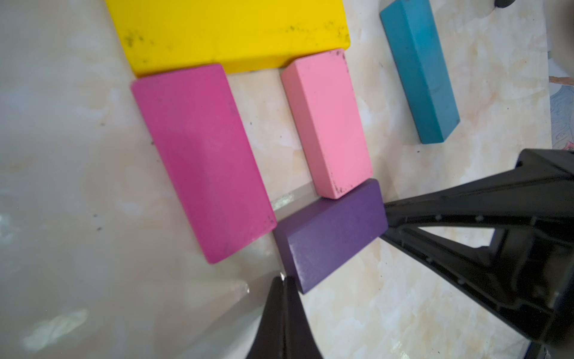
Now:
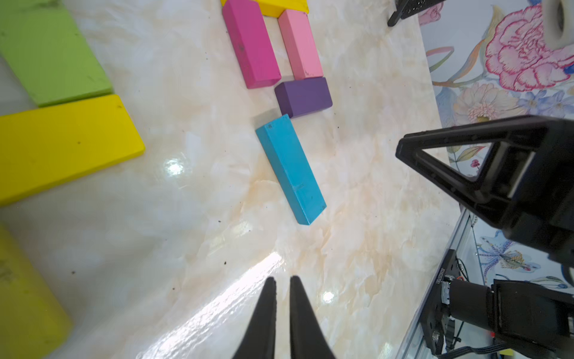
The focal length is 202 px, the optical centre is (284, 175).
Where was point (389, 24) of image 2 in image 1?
[497, 5]
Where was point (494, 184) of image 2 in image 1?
moved
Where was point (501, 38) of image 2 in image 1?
out of view
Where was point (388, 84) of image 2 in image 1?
[483, 117]
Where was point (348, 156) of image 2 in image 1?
[403, 280]
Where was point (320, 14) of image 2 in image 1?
[374, 26]
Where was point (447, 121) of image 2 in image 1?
[560, 137]
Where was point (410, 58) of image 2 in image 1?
[522, 54]
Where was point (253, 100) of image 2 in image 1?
[217, 272]
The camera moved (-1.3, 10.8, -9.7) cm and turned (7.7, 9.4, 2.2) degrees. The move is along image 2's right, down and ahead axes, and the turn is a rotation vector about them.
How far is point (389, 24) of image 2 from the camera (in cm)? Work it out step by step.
Match in image 1: (497, 5)
Lens distortion: small, but non-square pixels can throw off triangulation
Depth ≈ 34.8 cm
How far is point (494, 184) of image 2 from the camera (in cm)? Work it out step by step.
Match in image 1: it moved, so can't triangulate
Depth ≈ 13.5 cm
